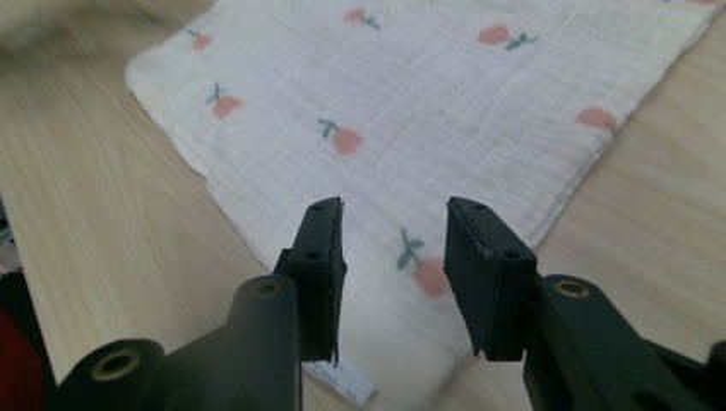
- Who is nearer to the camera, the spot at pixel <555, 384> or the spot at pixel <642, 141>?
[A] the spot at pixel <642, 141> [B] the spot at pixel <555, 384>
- [B] the spot at pixel <555, 384>
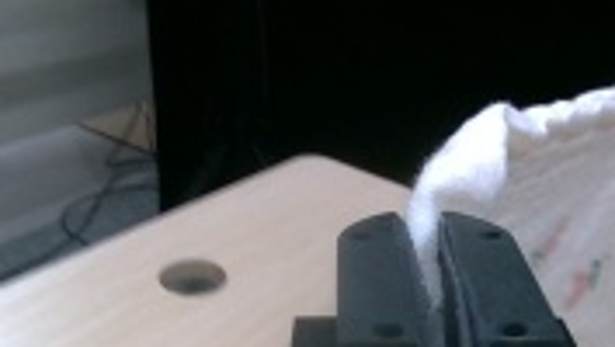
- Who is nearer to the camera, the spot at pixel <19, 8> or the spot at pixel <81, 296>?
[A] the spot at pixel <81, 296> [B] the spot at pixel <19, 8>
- [A] the spot at pixel <81, 296>
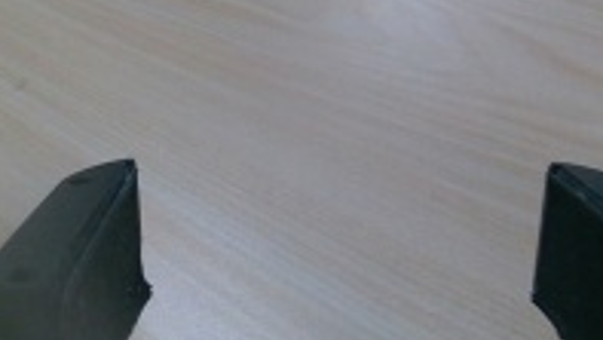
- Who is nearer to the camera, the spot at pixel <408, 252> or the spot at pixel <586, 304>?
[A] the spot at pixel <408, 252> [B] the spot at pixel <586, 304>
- [B] the spot at pixel <586, 304>
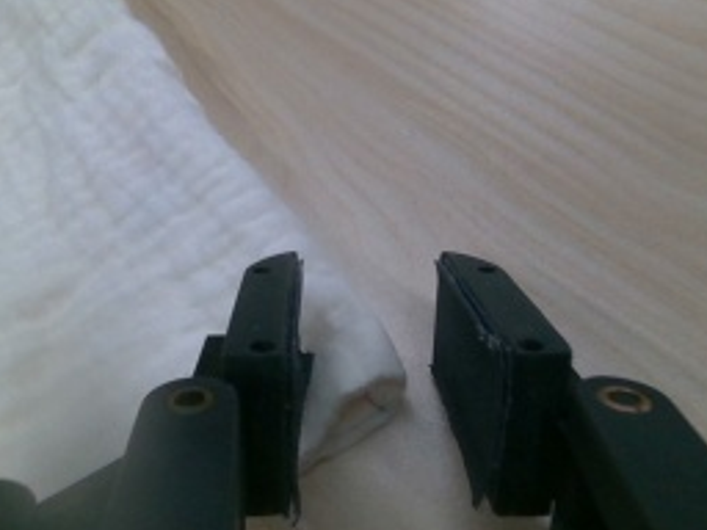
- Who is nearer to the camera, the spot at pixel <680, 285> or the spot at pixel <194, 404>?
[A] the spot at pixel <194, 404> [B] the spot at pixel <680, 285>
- [A] the spot at pixel <194, 404>
